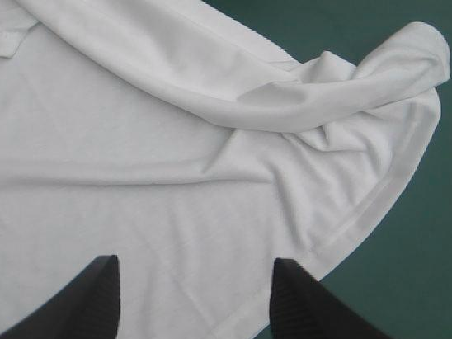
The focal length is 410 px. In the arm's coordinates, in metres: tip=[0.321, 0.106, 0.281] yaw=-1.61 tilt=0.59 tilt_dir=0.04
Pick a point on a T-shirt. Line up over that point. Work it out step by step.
T-shirt: at (143, 131)
Where the gripper would land: (203, 278)
Error right in the picture ≈ -0.051 m
Error up in the picture ≈ 0.117 m
Picture right, in the arm's axes = (cos(yaw), sin(yaw)) = (cos(-1.61), sin(-1.61)) = (-0.039, -0.999)
Picture up, in the arm's axes = (-sin(yaw), cos(yaw)) = (0.999, -0.039)
Move = error right × picture right + error up × picture up = -0.051 × (-0.039, -0.999) + 0.117 × (0.999, -0.039) = (0.119, 0.046) m
New position = tip + move = (0.321, 0.106) + (0.119, 0.046) = (0.440, 0.152) m
Length of the move = √(0.119² + 0.046²) = 0.128 m
Already lined up (within 0.02 m)? 0.128 ≥ 0.02, so no
